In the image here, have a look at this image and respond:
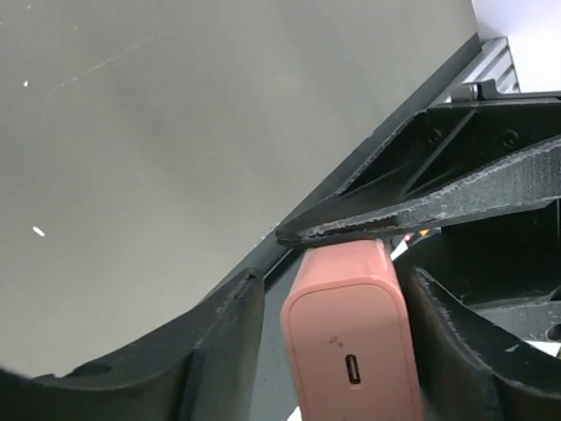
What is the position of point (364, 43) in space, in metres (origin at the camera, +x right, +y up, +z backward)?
(0.086, 0.169, -0.486)

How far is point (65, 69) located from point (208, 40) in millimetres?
109

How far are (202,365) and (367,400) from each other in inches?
1.60

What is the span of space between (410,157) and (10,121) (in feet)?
0.81

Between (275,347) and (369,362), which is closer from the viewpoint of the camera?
(369,362)

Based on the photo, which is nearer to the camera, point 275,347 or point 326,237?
point 326,237

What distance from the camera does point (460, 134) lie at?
0.16 m

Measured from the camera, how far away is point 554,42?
2.023 ft

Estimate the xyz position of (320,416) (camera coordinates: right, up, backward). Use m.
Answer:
(0.009, -0.046, -0.107)

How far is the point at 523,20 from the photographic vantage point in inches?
24.65

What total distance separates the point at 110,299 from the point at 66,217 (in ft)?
0.21

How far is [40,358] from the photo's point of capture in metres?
0.32

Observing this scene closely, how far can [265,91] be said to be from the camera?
0.41m

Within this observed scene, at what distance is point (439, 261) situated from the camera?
0.15 metres

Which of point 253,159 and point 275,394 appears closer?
point 253,159

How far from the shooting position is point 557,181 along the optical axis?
120 mm

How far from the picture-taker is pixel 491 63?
63.6cm

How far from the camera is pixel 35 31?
0.31 m

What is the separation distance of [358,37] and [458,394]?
45.0 cm

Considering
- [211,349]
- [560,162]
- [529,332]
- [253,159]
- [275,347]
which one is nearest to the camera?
[211,349]

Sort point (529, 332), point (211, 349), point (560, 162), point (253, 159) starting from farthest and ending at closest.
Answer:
point (253, 159)
point (529, 332)
point (560, 162)
point (211, 349)

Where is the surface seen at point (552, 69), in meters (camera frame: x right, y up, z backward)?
(0.381, 0.198, -0.642)

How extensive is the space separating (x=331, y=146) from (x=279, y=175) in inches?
2.70
